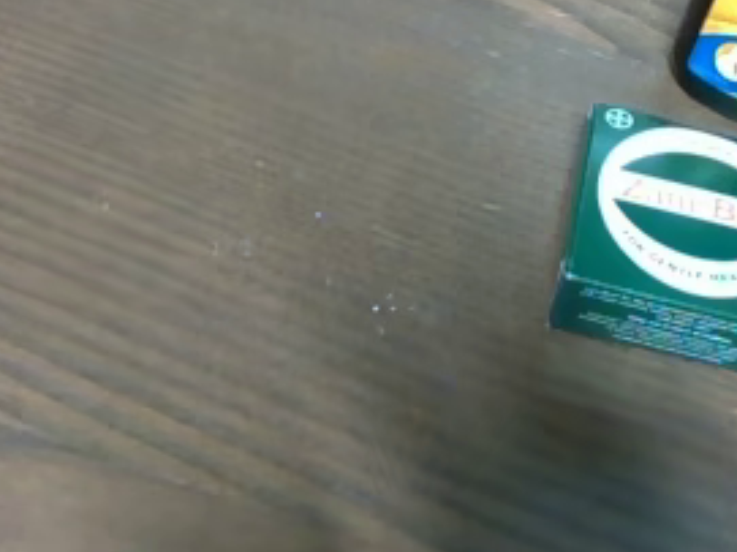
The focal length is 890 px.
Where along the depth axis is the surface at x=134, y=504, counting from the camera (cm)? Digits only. 20.5
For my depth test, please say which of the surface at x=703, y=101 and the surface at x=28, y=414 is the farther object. surface at x=703, y=101
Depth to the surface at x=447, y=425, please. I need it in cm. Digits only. 21.5
